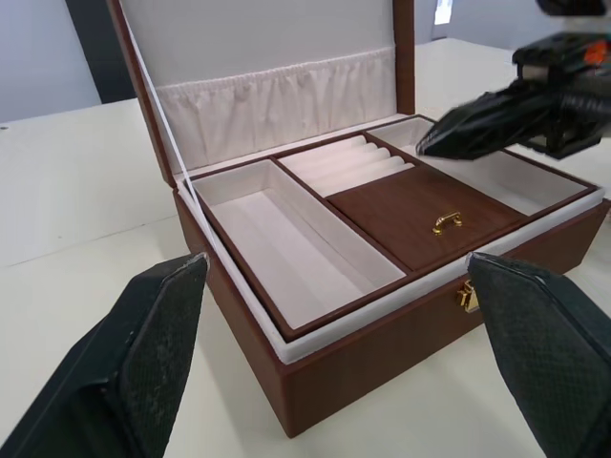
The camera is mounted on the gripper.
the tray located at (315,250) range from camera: 0.231 meters
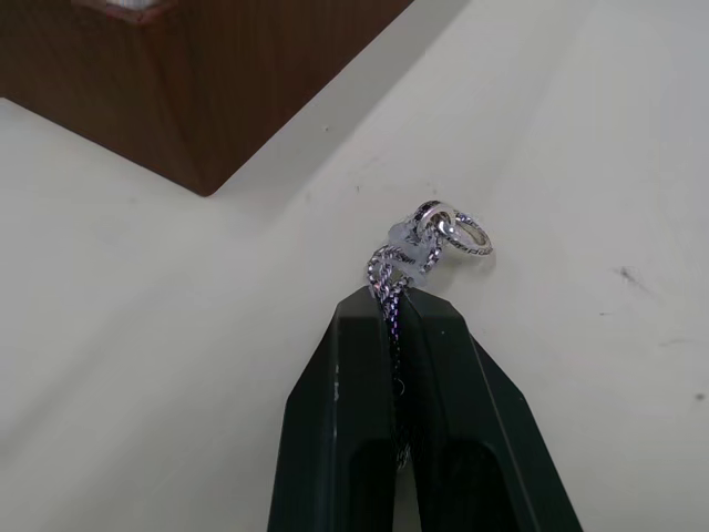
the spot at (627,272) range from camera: 0.114 meters
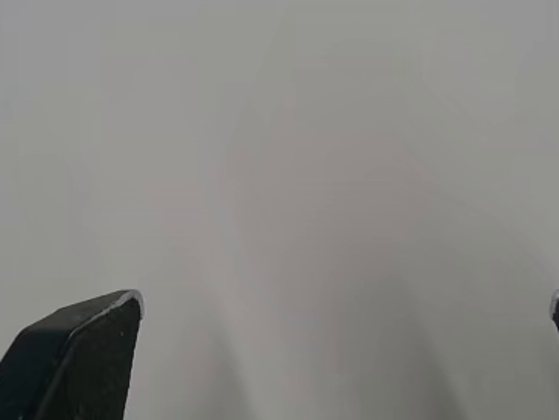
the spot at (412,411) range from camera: 0.124 meters
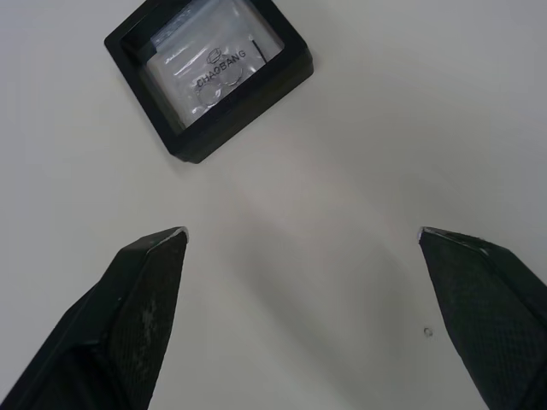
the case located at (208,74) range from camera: 0.156 meters
